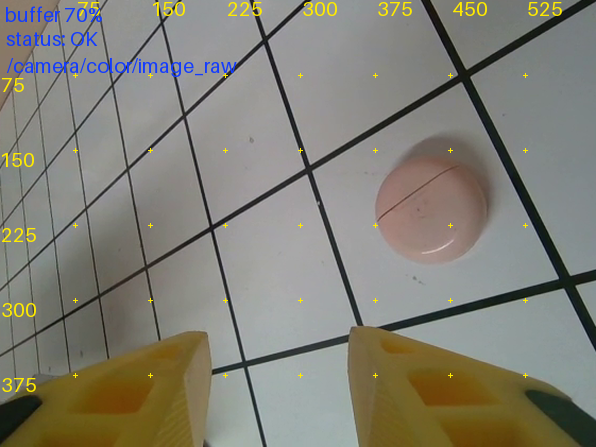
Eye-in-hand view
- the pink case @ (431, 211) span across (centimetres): 5
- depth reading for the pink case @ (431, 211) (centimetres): 18
